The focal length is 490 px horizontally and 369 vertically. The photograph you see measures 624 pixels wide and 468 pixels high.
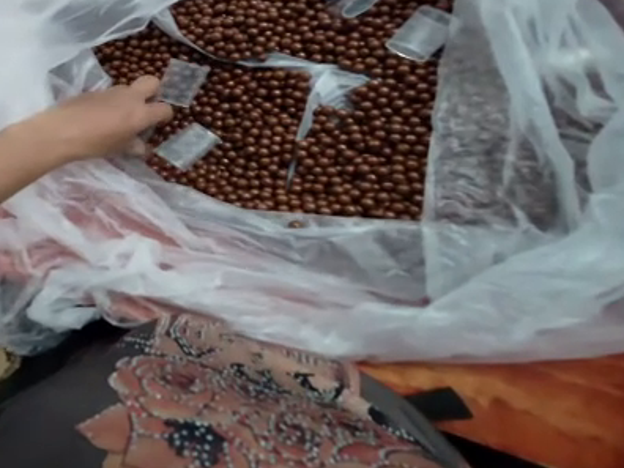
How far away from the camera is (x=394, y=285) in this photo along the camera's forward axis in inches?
16.15

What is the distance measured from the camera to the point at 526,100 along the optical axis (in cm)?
36.8

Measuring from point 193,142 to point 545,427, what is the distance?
36.5 centimetres

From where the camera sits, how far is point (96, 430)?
0.687 feet

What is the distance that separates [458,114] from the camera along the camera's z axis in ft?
1.33

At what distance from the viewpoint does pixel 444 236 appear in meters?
0.40

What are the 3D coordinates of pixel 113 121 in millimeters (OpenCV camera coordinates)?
(-138, -103, 328)

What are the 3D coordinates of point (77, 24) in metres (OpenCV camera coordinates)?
(-0.165, -0.200, 0.305)

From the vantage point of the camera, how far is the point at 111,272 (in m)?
0.38

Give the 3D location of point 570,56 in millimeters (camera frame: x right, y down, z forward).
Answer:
(173, -164, 386)

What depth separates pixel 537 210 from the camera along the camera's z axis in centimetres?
39.9

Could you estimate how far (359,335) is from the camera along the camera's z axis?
40.8 cm

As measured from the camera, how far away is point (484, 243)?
0.40 metres
